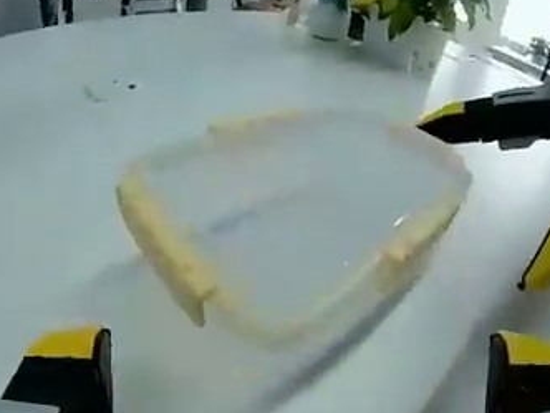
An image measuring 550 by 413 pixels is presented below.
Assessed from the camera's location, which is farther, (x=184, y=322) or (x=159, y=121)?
(x=159, y=121)

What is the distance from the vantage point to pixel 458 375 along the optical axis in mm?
154

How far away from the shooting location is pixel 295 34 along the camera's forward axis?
32.16 inches

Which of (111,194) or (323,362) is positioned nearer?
(323,362)

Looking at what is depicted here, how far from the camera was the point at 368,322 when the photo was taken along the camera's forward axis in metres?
0.181

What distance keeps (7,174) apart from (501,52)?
389.1 cm

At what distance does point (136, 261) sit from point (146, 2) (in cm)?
320.6

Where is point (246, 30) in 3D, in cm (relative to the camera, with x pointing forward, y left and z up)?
(77.2, 7.7, 42.1)

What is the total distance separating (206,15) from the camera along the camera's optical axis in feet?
2.951

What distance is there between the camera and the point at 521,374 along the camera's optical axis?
0.066 metres

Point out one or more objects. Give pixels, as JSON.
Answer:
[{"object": "container", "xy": [292, 218]}]

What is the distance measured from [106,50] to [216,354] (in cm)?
56.9

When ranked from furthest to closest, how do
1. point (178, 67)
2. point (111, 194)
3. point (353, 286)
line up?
point (178, 67)
point (111, 194)
point (353, 286)

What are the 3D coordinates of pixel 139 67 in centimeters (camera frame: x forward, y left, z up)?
(46.2, 20.3, 19.9)

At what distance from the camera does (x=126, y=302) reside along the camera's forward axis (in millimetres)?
170

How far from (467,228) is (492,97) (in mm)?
111

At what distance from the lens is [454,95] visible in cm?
59.5

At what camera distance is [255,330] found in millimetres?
100
